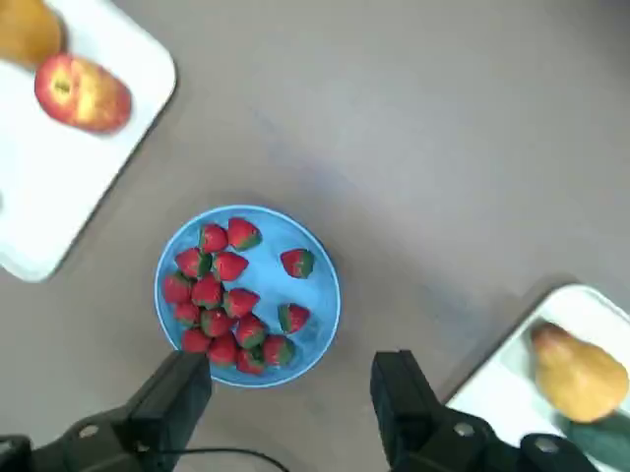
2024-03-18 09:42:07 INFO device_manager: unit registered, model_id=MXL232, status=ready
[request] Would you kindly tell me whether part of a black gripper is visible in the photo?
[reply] Yes, at the bottom edge.
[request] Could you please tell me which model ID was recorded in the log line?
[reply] The model ID recorded in the log line is MXL232.
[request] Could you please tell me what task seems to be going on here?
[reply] Picking up or sorting fruit
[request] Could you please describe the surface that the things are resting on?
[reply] A plain greyish-brown surface
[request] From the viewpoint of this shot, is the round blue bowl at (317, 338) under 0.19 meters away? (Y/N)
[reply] N.
